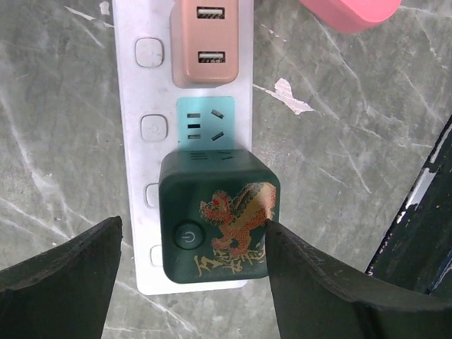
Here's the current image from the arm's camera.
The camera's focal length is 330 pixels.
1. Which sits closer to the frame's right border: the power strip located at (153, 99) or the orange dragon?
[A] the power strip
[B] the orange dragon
B
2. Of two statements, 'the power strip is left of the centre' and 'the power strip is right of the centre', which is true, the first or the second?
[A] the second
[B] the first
B
